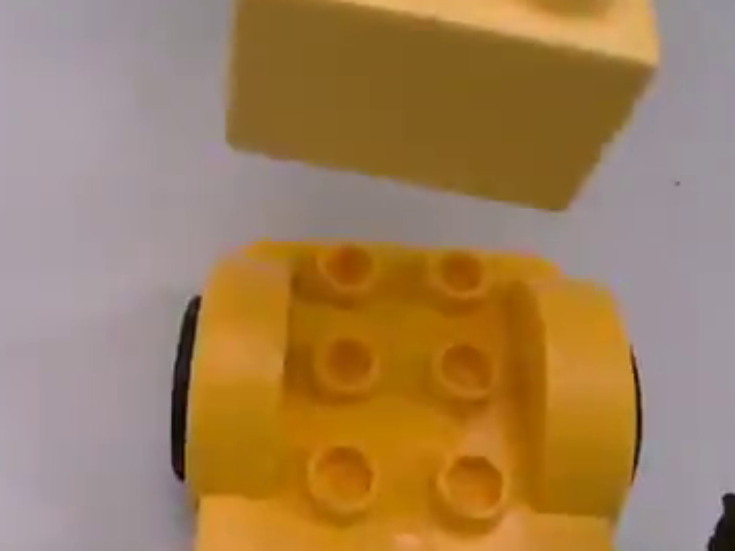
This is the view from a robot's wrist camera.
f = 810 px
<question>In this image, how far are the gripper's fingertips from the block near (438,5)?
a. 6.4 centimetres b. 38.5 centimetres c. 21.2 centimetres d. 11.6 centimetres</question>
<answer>a</answer>
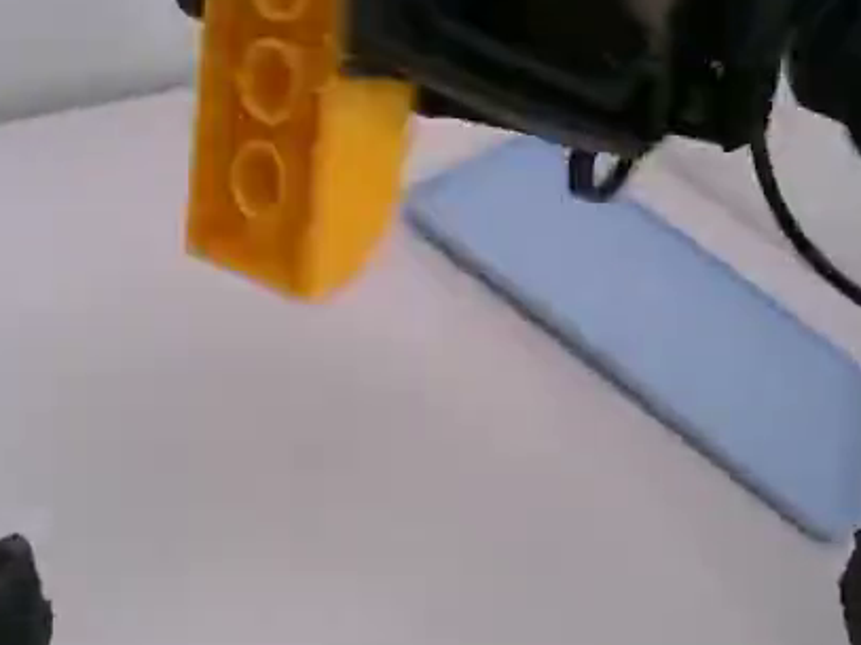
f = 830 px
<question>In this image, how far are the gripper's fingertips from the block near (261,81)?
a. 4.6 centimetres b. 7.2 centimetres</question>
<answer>b</answer>
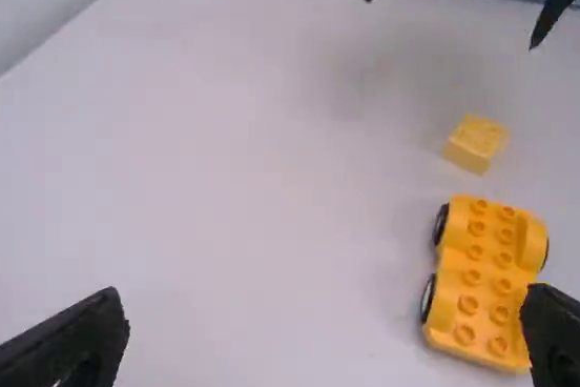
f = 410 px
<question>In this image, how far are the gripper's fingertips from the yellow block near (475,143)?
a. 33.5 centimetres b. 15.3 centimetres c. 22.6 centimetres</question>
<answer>c</answer>
